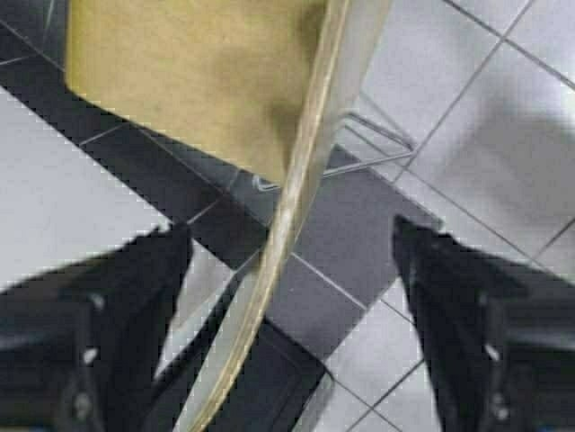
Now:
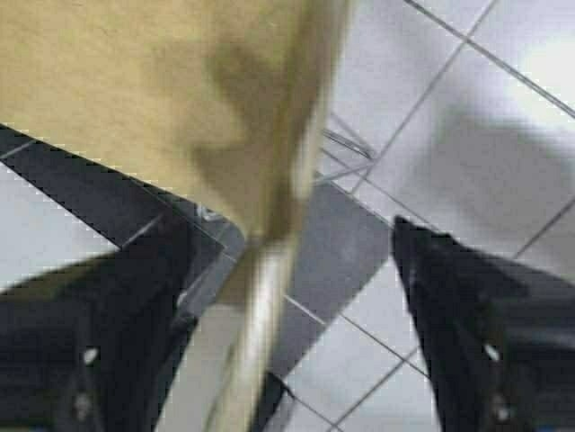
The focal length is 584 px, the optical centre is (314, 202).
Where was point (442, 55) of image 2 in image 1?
[481, 52]
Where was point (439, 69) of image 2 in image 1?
[479, 65]
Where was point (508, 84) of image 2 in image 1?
[542, 78]
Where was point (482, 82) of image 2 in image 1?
[519, 77]
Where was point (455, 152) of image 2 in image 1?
[492, 143]
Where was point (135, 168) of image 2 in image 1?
[202, 142]
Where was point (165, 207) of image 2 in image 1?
[221, 194]
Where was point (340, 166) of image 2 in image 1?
[383, 157]
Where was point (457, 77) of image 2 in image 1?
[496, 72]
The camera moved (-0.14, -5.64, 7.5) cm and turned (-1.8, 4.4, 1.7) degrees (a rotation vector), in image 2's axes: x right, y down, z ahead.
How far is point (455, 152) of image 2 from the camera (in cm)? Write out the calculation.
Same point in image 1: (492, 143)
Lens distortion: small
With the camera's turn undone = (492, 143) rotated by (1.8, -4.4, -1.7) degrees = (443, 121)
Parallax in y = 121 - 152 = -31 px
Pixels from centre = 121 - 202 = -81 px
Depth = (focal length · move down - pixels from centre · move ahead) / parallax = (584 · (-5.64) - (-81) · 7.5) / (-31) = (-3293.76 - (-607.5)) / (-31) = -2686.26 / (-31) = 86.7 cm
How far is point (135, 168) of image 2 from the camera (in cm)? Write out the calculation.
Same point in image 1: (202, 142)
Lens distortion: small
With the camera's turn undone = (202, 142) rotated by (1.8, -4.4, -1.7) degrees = (152, 126)
Parallax in y = 126 - 168 = -42 px
Pixels from centre = 126 - 202 = -76 px
Depth = (focal length · move down - pixels from centre · move ahead) / parallax = (584 · (-5.64) - (-76) · 7.5) / (-42) = (-3293.76 - (-570)) / (-42) = -2723.76 / (-42) = 64.9 cm
